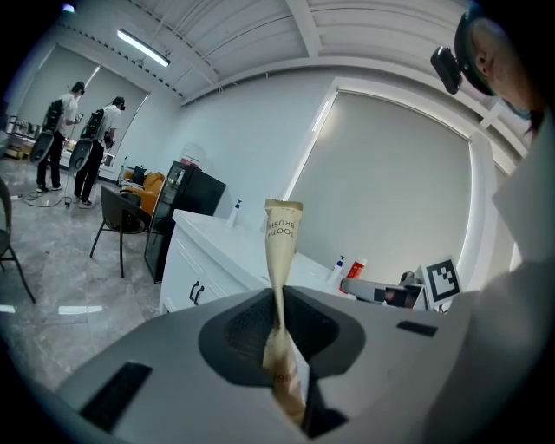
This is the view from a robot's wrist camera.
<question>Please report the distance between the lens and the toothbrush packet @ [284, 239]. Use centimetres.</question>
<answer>11.4 cm</answer>
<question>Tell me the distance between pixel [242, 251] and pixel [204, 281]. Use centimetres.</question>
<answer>22.5 cm</answer>
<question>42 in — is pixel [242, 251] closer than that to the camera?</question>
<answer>yes</answer>
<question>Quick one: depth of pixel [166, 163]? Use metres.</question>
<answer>1.929 m</answer>
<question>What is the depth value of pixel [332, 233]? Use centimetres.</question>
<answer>91.8 cm</answer>
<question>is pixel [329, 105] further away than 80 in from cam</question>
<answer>no</answer>
